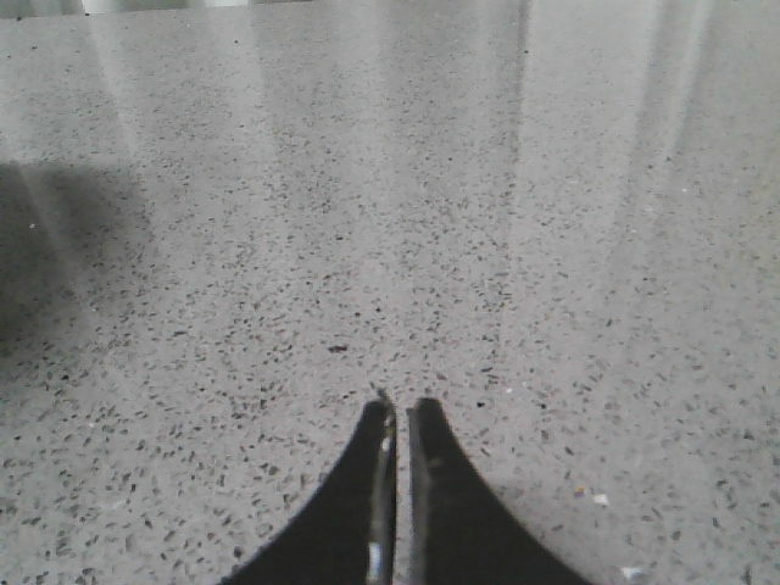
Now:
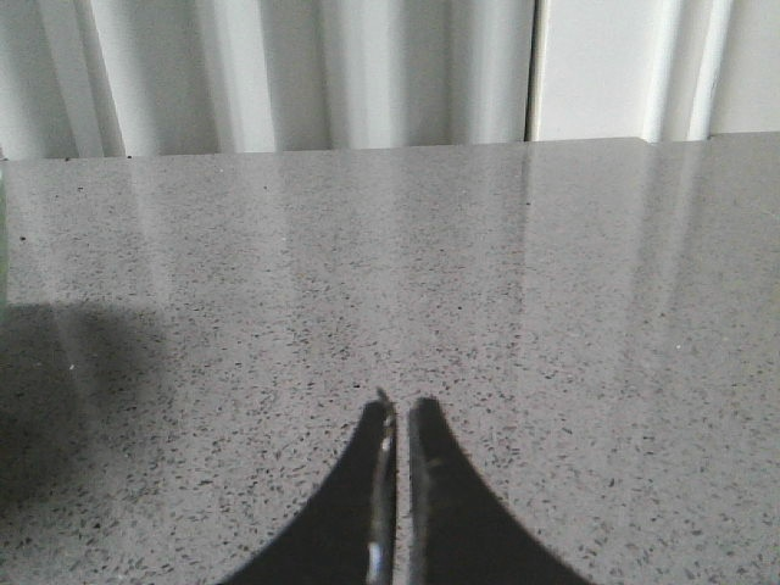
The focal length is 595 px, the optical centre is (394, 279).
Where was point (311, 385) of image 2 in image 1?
[290, 239]
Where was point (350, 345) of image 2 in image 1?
[332, 199]
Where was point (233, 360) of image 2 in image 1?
[205, 215]
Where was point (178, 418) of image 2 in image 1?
[148, 273]
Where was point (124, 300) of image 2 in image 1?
[86, 158]
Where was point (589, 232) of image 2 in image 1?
[592, 78]
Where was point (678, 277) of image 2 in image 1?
[686, 121]
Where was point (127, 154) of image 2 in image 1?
[85, 11]
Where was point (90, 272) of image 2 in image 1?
[48, 131]
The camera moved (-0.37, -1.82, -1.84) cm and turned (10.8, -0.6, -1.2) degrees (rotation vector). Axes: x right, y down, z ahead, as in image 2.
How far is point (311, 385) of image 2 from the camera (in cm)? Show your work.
Same point in image 1: (290, 239)
Lens distortion: small
With the camera's turn undone = (290, 239) rotated by (-10.8, 0.6, 1.2) degrees = (296, 349)
Disparity in y = 349 - 385 = -36 px
Pixels from centre = 349 - 279 = 70 px
Depth = (focal length * move down - pixels from centre * move ahead) / disparity = (595 * (-1.82) - 70 * (-1.84)) / (-36) = (-1082.9 - (-128.8)) / (-36) = -954.1 / (-36) = 26.5 cm
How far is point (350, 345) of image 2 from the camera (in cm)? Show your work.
Same point in image 1: (332, 199)
Lens distortion: small
With the camera's turn undone = (332, 199) rotated by (-10.8, 0.6, 1.2) degrees = (339, 310)
Disparity in y = 310 - 345 = -35 px
Pixels from centre = 310 - 279 = 31 px
Depth = (focal length * move down - pixels from centre * move ahead) / disparity = (595 * (-1.82) - 31 * (-1.84)) / (-35) = (-1082.9 - (-57.04)) / (-35) = -1025.86 / (-35) = 29.3 cm
